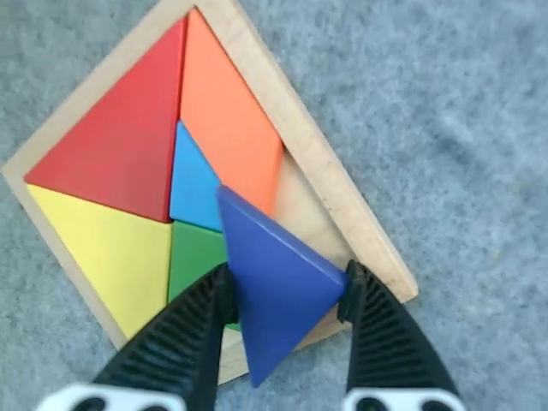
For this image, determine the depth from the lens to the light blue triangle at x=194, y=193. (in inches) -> 5.2 in
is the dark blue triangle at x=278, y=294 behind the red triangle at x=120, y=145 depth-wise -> no
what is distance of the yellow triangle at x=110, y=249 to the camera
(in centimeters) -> 15.1 cm
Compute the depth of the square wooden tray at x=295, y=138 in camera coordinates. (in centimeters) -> 11.7 cm
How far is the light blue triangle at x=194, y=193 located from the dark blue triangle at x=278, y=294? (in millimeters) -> 46 mm
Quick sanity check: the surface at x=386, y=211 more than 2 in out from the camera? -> yes
